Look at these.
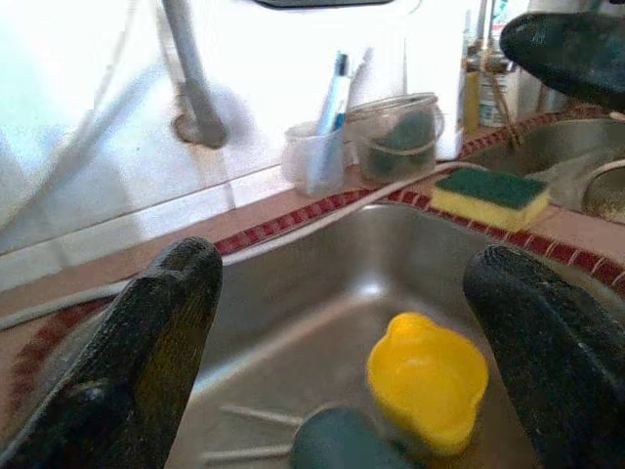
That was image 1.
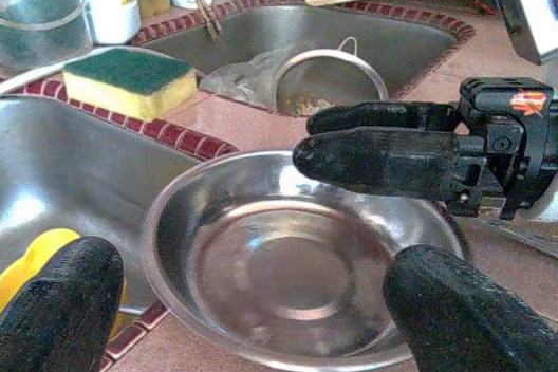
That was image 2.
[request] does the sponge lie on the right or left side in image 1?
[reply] right
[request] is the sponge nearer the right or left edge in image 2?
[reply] left
